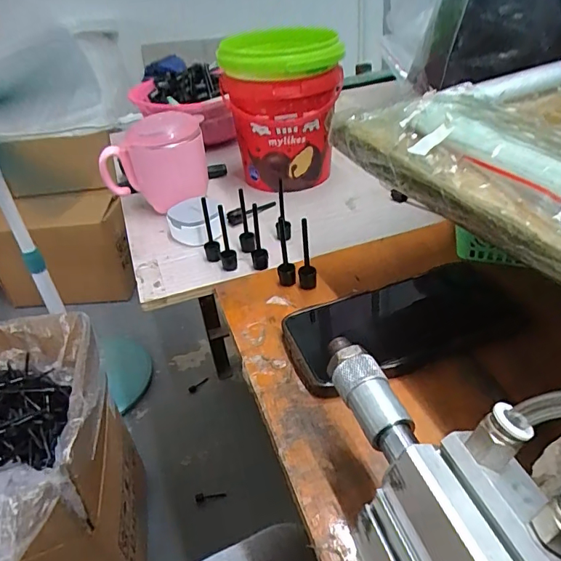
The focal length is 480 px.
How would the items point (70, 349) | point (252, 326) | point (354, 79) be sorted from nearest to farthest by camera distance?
point (252, 326)
point (70, 349)
point (354, 79)

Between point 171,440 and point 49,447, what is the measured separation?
40.2 cm

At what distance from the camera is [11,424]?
2.501ft

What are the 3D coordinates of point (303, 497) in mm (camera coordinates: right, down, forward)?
(12, 118, 260)

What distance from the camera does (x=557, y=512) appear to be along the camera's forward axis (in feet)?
0.462

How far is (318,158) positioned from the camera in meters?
0.543

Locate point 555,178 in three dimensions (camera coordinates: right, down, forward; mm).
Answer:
(122, -45, 211)

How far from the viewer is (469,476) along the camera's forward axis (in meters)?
0.162

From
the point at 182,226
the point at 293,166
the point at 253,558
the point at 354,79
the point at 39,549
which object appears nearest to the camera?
the point at 253,558

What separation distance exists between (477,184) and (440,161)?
3.1cm

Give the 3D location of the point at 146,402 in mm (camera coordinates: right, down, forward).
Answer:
(-346, 316, 1229)

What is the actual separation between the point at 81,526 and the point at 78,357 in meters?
0.270

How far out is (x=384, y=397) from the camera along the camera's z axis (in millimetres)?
217

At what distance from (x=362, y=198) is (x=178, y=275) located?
22.0cm

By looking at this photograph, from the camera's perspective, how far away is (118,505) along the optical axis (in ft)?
2.610

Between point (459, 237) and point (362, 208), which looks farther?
point (362, 208)

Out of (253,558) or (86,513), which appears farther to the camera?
(86,513)

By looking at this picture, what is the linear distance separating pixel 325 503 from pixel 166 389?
1.069 metres

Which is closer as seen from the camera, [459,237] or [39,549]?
[459,237]

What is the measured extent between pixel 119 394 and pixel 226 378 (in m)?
0.354

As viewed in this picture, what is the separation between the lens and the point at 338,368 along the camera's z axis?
0.234 meters

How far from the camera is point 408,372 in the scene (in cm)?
31.9

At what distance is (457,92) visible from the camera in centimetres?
31.0
